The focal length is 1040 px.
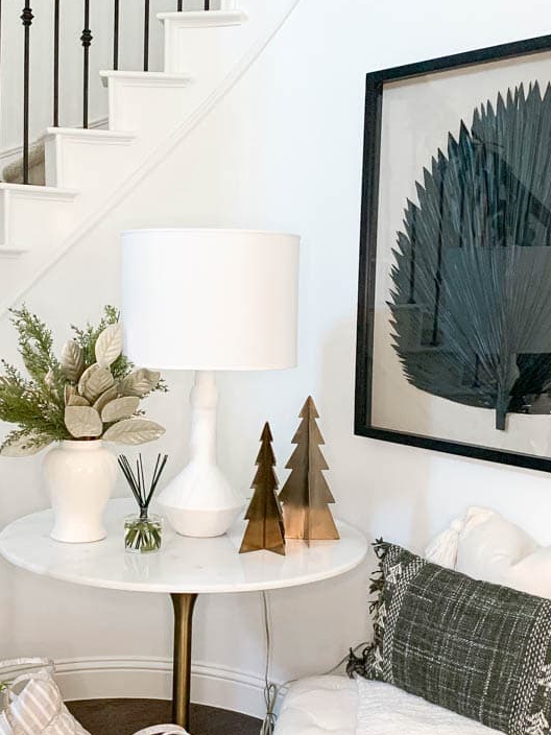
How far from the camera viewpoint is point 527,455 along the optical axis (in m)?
2.35

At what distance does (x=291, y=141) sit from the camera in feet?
9.55

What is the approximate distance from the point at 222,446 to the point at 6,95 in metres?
1.88

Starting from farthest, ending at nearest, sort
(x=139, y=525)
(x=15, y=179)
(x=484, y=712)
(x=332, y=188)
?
1. (x=15, y=179)
2. (x=332, y=188)
3. (x=139, y=525)
4. (x=484, y=712)

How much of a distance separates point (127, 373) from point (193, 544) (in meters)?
0.44

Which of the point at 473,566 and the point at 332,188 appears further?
the point at 332,188

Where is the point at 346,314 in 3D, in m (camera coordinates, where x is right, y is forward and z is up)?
(0.19, 2.81, 0.14)

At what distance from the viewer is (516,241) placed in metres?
2.36

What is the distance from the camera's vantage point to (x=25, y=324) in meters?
2.81

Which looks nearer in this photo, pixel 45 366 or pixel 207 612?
pixel 45 366

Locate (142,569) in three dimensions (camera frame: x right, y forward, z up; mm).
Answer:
(-290, 2247, -440)

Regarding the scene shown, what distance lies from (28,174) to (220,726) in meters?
1.82

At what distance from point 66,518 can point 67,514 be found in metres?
0.01

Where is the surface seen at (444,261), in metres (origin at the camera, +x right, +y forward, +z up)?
(0.41, 2.52, 0.25)

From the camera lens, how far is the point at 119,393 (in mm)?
2453

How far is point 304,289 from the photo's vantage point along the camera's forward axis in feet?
9.61

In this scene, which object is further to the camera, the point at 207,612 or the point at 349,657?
the point at 207,612

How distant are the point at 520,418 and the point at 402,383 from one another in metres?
0.36

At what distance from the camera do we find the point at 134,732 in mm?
2928

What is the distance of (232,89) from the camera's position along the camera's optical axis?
3.02m

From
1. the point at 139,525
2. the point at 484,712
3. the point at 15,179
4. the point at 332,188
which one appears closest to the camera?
the point at 484,712

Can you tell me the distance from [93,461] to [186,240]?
0.59 metres

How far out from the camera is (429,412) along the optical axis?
8.43 feet
